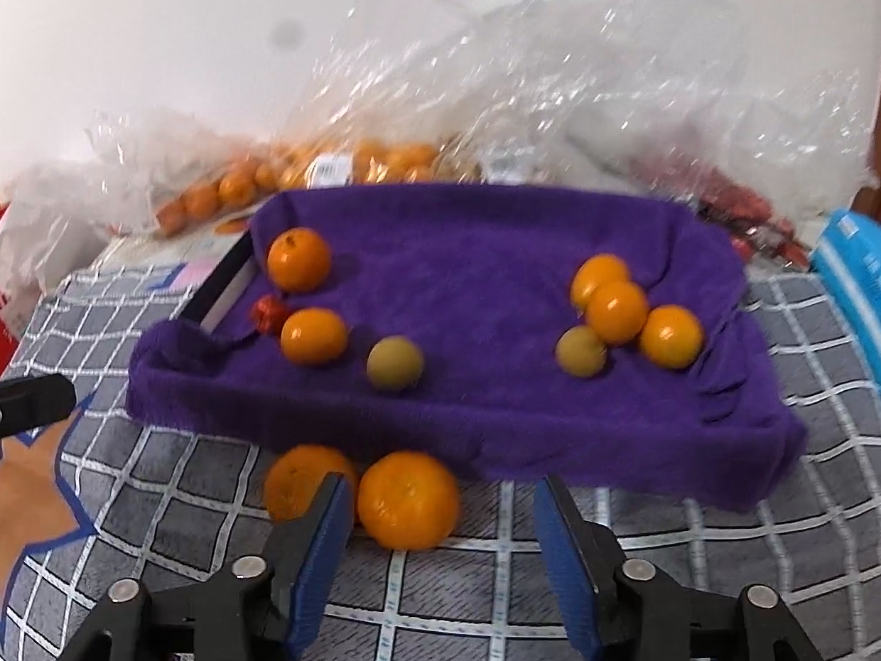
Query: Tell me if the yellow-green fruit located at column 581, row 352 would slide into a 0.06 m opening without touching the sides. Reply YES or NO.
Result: YES
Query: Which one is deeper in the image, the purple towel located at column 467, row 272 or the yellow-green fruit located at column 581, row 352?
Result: the purple towel
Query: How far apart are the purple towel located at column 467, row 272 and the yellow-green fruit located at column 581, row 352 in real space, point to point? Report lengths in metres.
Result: about 0.104 m
